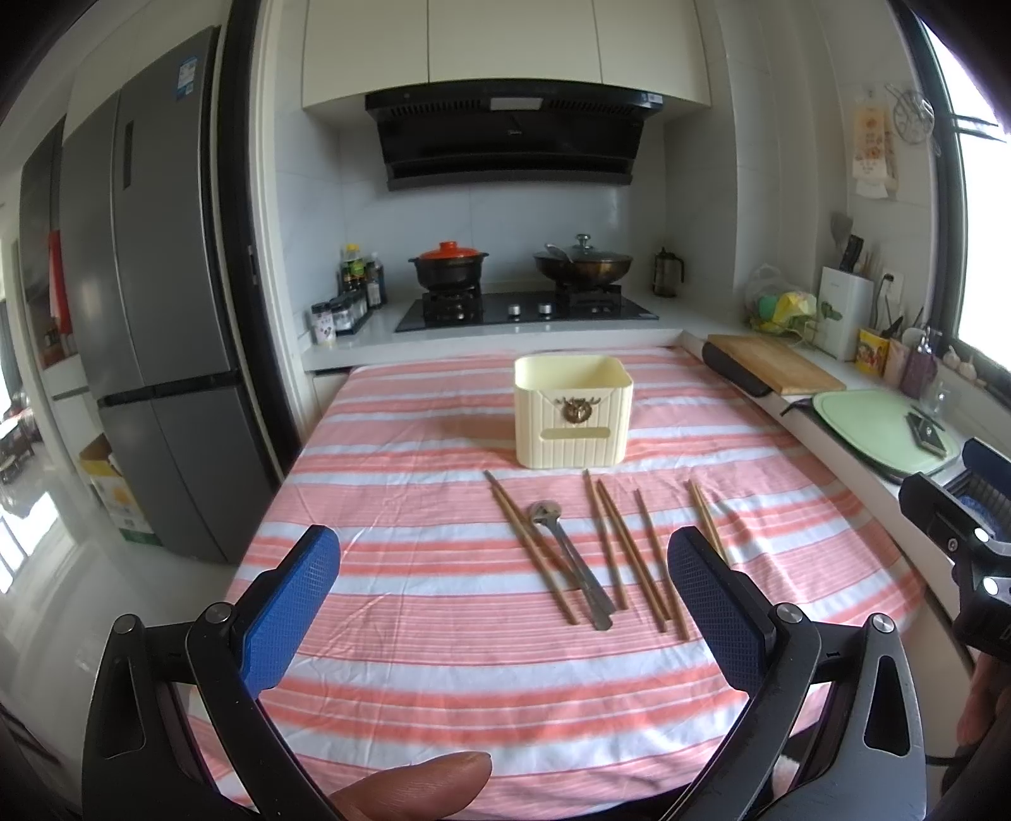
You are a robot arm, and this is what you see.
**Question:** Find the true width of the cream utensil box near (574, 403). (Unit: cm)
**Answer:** 15.6 cm

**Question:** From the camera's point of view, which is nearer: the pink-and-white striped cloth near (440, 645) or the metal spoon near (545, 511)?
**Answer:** the pink-and-white striped cloth

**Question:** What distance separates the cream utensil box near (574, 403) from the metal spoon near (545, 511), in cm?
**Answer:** 14.3 cm

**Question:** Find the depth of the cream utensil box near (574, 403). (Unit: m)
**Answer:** 0.499 m

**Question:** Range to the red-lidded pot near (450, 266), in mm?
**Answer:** 1076 mm

